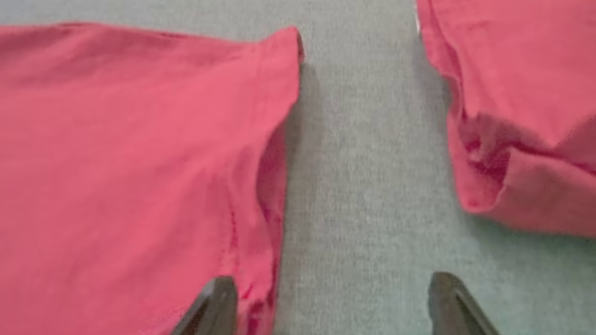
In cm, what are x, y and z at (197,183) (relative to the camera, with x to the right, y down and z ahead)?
(-3.2, 0.6, 15.7)

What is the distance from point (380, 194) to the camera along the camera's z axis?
0.162 meters

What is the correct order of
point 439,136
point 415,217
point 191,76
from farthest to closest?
point 191,76 > point 439,136 > point 415,217

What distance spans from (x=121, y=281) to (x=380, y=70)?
0.460 ft

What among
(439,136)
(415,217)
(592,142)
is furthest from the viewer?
(439,136)

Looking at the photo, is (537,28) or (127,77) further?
(127,77)

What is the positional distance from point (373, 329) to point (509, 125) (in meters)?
0.069

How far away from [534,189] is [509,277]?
27 mm

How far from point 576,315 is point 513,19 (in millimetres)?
108

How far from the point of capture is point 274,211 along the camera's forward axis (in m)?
0.153

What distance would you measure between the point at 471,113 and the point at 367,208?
1.71 inches

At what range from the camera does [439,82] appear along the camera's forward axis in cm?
21.0

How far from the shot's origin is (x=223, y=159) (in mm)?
161

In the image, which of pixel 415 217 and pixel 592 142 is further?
pixel 415 217

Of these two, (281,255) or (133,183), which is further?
(133,183)

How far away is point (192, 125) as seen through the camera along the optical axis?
0.602 feet

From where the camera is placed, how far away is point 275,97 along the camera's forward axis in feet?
0.596

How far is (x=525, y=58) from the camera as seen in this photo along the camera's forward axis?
16.0 centimetres

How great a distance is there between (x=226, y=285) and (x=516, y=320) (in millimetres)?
84

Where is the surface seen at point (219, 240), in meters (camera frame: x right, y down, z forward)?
(-0.024, 0.022, 0.143)

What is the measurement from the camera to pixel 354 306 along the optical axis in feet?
0.430

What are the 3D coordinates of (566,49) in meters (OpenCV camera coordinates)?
(0.089, -0.039, 0.160)

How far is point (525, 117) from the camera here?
5.43 inches
